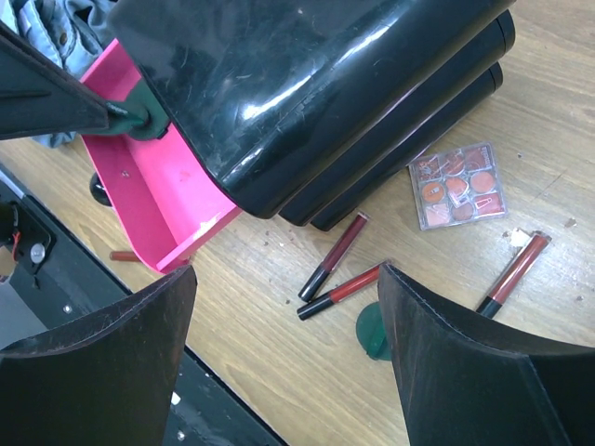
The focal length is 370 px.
Prompt: How far across, left or right, is the eyeshadow palette from the jaws?
Response: right by 147 millimeters

Prompt: Distance of the green compact from the gripper fingertips?
Response: 216 millimeters

Prompt: I need the approach-axis distance from the fingertips to the eyeshadow palette.
Response: 149 millimeters

